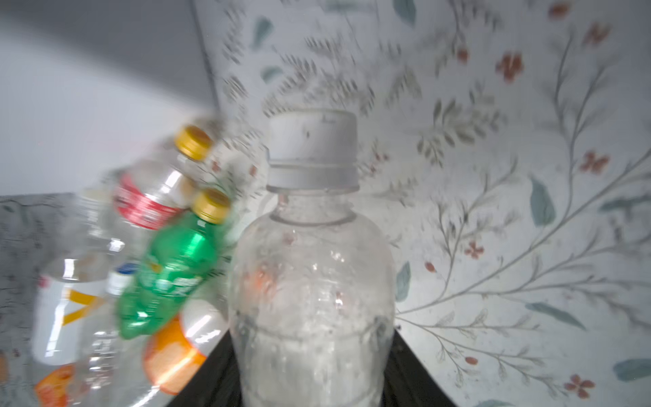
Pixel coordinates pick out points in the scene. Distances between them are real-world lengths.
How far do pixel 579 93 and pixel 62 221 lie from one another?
59.4 centimetres

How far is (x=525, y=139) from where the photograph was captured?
16.0 cm

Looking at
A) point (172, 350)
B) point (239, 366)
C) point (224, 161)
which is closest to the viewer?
point (239, 366)

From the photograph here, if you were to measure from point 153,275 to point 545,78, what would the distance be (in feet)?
1.082

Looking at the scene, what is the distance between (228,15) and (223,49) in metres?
0.031

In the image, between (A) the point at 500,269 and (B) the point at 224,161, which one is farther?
(B) the point at 224,161

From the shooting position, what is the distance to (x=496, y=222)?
167 millimetres

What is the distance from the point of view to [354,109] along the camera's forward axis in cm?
19.8

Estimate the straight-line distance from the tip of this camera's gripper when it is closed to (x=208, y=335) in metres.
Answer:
0.138

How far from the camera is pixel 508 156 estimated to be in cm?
16.4

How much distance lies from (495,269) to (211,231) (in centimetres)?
23.3

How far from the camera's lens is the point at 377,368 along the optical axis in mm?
71

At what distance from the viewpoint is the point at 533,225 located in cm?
16.0

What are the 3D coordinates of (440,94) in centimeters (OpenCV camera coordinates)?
(9.7, -7.5, 17.6)

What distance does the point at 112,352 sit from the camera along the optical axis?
0.782 ft

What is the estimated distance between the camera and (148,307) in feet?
0.687

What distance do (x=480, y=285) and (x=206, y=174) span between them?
0.887 feet

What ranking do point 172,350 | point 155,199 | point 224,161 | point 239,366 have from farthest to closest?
point 224,161, point 155,199, point 172,350, point 239,366

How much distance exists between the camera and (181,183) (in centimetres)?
23.3

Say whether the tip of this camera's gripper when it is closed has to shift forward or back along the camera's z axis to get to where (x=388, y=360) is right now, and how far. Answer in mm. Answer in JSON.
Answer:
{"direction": "back", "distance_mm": 20}

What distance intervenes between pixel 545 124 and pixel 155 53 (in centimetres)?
29.2

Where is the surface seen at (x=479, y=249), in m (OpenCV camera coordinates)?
(0.125, 0.036, 0.172)

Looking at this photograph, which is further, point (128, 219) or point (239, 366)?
point (128, 219)

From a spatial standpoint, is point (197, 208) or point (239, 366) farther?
point (197, 208)

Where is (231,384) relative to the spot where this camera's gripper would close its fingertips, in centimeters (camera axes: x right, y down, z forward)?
(-2.5, 0.5, -2.2)

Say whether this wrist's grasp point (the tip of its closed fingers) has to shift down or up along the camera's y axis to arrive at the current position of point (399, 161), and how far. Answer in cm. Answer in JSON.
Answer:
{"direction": "up", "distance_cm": 7.8}

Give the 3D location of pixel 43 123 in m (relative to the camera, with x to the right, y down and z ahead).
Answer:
(-0.193, -0.050, 0.163)
